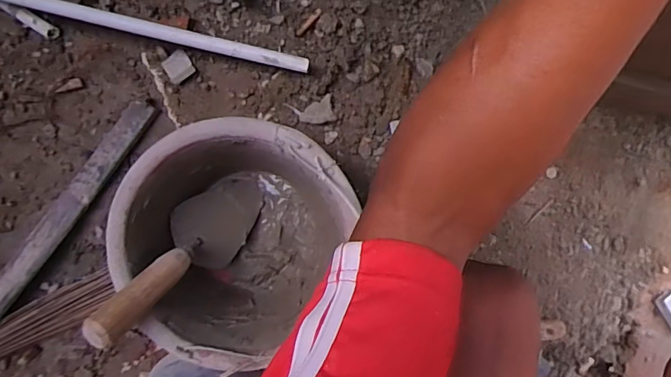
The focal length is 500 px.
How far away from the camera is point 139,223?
517mm

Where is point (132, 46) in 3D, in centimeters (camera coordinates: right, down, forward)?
(-25.3, -17.7, 62.4)

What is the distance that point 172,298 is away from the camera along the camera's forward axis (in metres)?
0.53

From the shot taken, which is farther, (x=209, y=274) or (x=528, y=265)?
(x=528, y=265)

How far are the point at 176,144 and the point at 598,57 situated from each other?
1.265 ft

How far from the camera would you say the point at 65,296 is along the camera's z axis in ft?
2.07

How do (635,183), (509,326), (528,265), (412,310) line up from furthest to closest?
1. (635,183)
2. (528,265)
3. (509,326)
4. (412,310)

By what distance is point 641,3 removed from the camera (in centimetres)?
20.8

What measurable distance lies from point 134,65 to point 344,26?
0.27 m

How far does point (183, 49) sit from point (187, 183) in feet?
0.57

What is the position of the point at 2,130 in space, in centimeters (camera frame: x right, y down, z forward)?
(-42.2, -7.4, 63.5)

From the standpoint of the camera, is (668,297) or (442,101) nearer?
(442,101)

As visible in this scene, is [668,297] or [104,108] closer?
[104,108]

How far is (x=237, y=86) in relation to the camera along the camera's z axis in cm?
62.6

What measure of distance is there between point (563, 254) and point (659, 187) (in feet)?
0.63

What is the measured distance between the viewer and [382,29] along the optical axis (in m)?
0.64

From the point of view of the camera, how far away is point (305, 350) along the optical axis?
0.25 m

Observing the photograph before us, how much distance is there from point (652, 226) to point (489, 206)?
0.62 meters

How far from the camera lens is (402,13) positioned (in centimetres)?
65.7

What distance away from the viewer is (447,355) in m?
0.26

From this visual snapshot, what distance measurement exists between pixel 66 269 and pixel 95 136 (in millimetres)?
177

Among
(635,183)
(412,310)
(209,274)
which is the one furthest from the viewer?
(635,183)

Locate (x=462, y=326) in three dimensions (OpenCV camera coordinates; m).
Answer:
(0.108, 0.118, 0.426)
